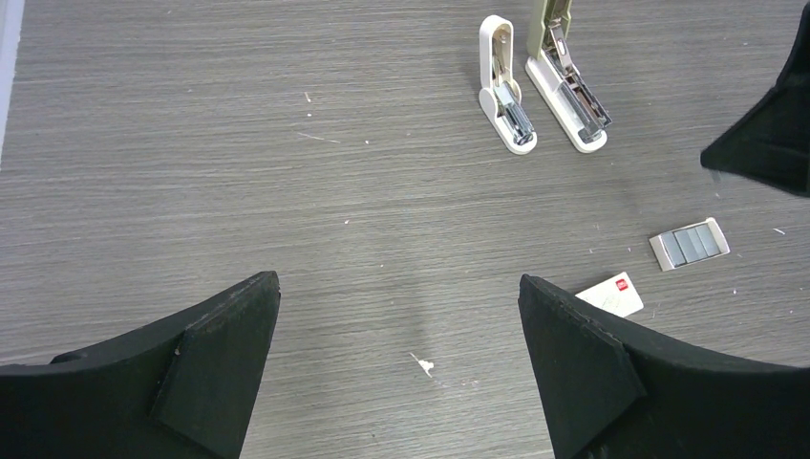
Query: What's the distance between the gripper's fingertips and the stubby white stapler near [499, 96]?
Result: I'd put it at 252 millimetres.
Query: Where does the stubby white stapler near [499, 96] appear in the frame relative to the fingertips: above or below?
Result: The stubby white stapler near [499, 96] appears above the fingertips in the frame.
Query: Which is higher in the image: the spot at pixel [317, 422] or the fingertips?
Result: In the image, the fingertips appear higher than the spot at pixel [317, 422].
